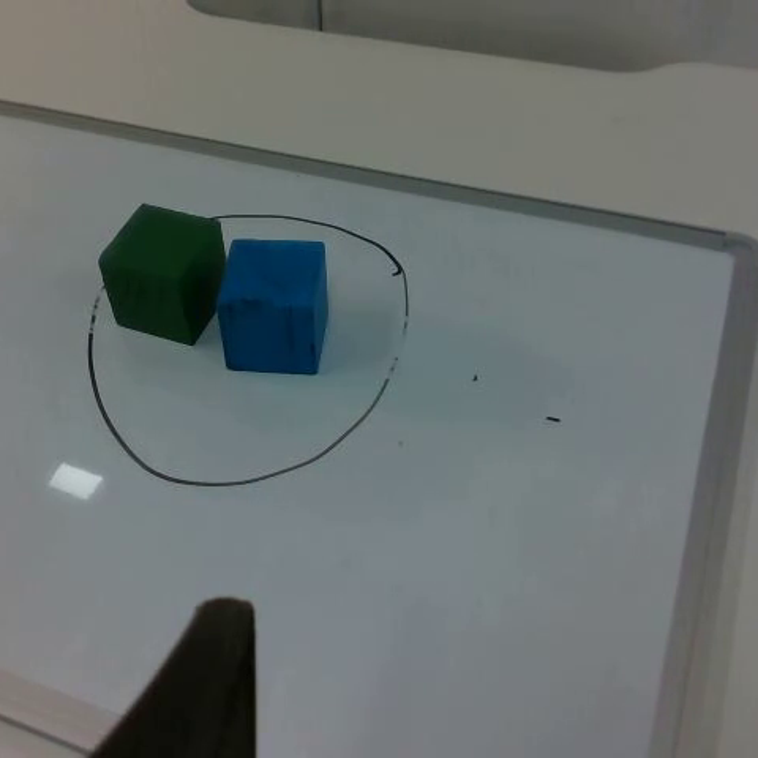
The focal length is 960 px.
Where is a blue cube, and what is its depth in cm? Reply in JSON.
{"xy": [273, 291], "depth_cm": 46.5}
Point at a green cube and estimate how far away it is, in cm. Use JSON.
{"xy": [161, 267], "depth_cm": 48.5}
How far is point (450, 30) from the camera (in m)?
0.748
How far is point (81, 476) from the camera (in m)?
0.464
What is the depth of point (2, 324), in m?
0.539
